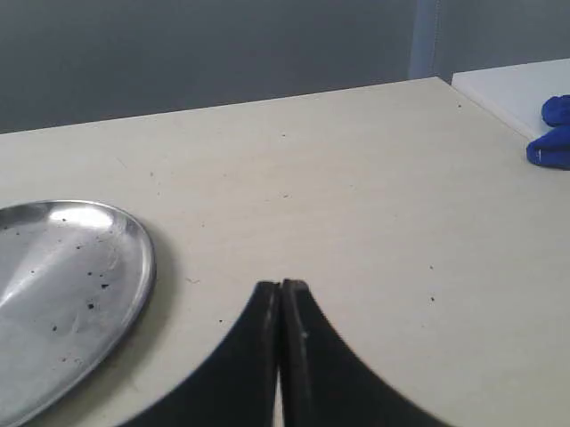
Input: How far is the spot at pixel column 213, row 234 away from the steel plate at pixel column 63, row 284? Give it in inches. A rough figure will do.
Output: 5
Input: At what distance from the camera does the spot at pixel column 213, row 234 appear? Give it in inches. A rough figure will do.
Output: 16
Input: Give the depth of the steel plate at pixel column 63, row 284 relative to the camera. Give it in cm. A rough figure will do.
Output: 37
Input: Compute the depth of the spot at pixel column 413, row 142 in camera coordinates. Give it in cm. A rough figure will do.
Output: 53
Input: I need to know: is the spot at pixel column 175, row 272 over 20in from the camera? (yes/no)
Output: No.
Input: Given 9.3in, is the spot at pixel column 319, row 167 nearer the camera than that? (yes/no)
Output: No.
